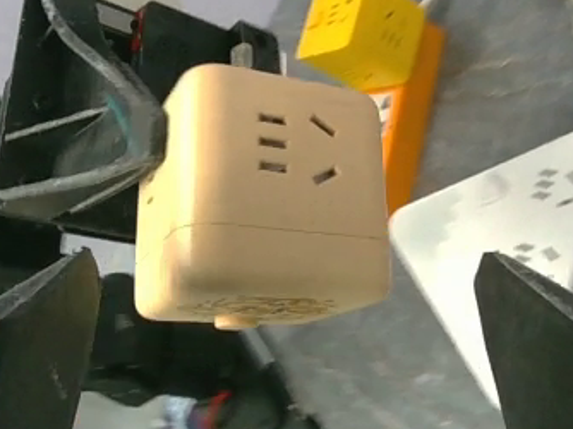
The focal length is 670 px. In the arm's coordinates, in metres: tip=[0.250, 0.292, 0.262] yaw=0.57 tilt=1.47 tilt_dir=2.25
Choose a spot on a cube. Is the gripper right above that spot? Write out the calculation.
Cube: pixel (259, 194)
Spot straight below the gripper: (345, 293)
Error right in the picture ~ -0.005 m
Error up in the picture ~ 0.021 m
Picture right, in the arm's axes = (cos(yaw), sin(yaw)) = (cos(0.57), sin(0.57)) = (0.842, 0.540)
Picture up, in the arm's axes = (-sin(yaw), cos(yaw)) = (-0.540, 0.842)
Move = error right * picture right + error up * picture up = -0.005 * (0.842, 0.540) + 0.021 * (-0.540, 0.842) = (-0.016, 0.015) m
New position = tip + move = (0.250, 0.292) + (-0.016, 0.015) = (0.234, 0.307) m
Length of the move = sqrt((-0.016)**2 + 0.015**2) = 0.022 m
Lined up (within 0.02 m)? 0.022 >= 0.02, so no
